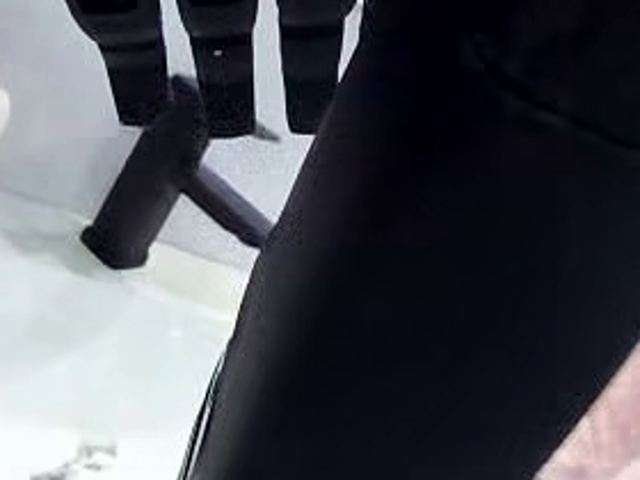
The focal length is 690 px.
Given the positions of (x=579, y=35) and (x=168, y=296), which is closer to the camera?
(x=579, y=35)

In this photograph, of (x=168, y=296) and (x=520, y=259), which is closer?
(x=520, y=259)

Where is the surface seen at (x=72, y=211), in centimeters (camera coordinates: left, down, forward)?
(22.9, -2.6, 62.4)

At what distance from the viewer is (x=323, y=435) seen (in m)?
0.065

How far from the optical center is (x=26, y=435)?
0.550m

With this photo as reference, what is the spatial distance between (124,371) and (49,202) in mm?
166

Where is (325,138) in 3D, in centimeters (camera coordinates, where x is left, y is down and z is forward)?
(0.0, -0.9, 5.9)

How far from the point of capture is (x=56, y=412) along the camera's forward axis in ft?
1.880

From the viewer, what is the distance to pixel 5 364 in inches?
21.49

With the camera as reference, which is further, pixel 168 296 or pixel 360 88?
pixel 168 296

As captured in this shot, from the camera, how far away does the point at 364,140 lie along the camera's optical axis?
0.053m

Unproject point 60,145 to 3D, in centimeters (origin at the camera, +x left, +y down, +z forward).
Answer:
(22.8, -8.3, 58.9)

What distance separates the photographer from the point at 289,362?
2.48 inches

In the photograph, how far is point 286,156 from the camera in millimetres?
669

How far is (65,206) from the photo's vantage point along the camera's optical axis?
619 millimetres

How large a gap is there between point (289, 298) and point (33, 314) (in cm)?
53.3

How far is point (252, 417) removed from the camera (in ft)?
0.223

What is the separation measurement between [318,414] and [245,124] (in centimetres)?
13.3

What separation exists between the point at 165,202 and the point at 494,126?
21.35 inches

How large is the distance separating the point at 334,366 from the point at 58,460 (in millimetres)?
559
